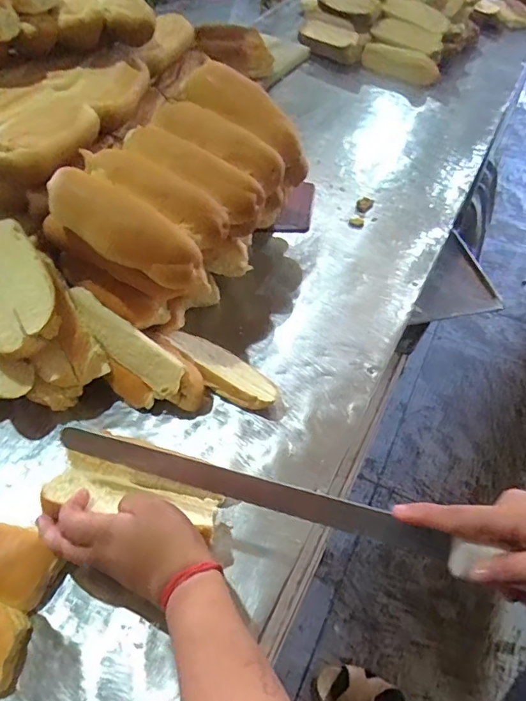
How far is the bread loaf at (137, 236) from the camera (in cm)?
45.8
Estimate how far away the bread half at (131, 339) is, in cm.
49.0
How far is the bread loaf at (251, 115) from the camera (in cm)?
55.8
